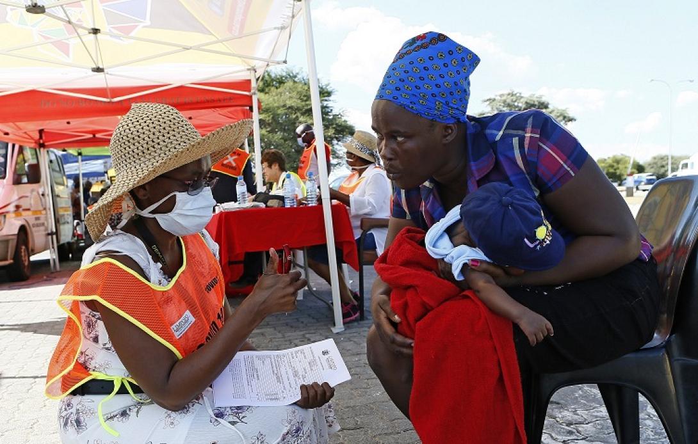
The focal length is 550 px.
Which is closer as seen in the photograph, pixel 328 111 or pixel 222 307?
pixel 222 307

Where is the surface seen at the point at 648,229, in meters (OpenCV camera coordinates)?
(1.13, 0.03, 2.07)

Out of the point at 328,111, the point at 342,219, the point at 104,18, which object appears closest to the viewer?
the point at 342,219

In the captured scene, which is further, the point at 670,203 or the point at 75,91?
the point at 75,91

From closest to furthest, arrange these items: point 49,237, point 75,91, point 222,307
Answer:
point 222,307 → point 75,91 → point 49,237

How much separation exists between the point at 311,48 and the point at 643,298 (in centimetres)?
373

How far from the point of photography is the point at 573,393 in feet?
10.5

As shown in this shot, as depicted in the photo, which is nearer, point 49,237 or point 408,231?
point 408,231

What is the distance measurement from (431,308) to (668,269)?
0.83 metres

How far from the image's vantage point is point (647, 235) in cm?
206

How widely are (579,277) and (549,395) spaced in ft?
1.34

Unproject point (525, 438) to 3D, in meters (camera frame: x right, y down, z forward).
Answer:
(0.46, 0.56, 1.42)

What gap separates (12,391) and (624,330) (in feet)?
12.6

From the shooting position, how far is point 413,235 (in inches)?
69.6

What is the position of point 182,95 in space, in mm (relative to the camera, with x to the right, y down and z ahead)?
(-2353, -1791, 7746)

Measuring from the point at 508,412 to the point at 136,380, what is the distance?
1.04 m

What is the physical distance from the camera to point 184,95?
7762 mm

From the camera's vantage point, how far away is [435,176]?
1798 mm

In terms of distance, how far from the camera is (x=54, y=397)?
170 cm

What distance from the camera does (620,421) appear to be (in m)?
2.02

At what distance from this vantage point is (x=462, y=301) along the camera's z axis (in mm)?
1492

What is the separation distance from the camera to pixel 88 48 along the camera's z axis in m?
6.70

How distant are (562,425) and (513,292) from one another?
1.65 m
